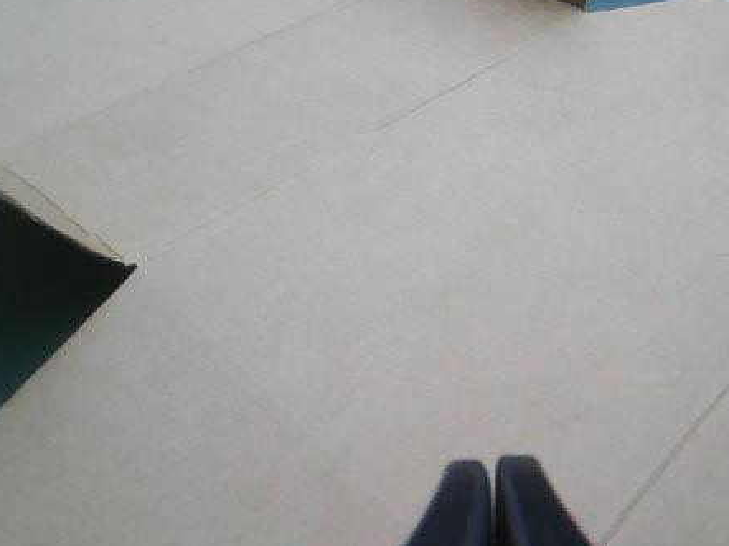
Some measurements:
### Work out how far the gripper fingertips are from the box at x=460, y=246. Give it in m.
about 0.227 meters

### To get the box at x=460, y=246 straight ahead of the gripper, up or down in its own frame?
down

